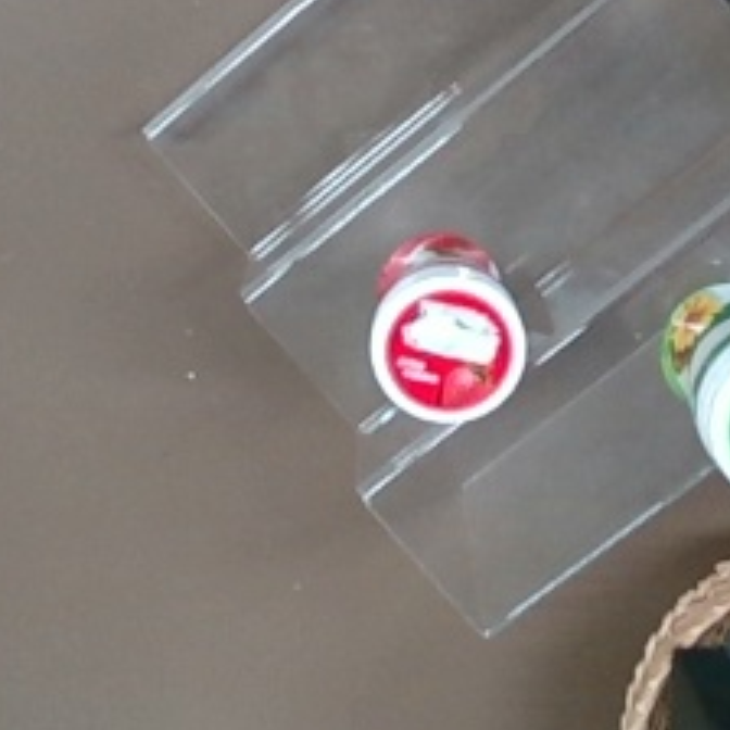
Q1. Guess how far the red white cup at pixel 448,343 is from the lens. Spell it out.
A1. Sixteen inches.

